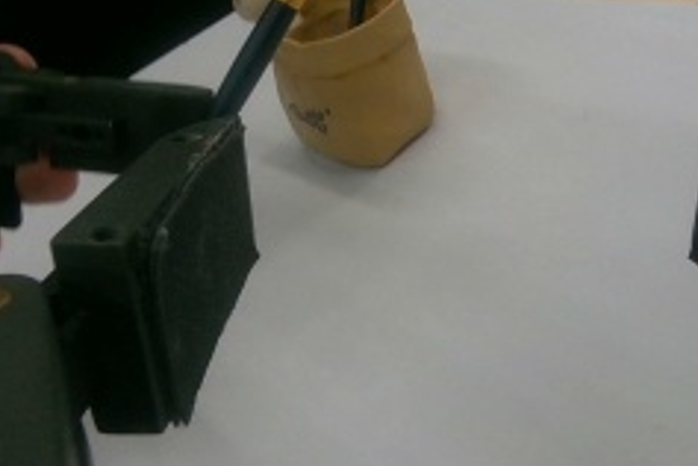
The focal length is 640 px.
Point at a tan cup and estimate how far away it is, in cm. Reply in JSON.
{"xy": [349, 72], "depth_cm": 30.3}
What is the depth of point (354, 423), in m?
0.223
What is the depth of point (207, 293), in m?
0.086
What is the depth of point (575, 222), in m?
0.270
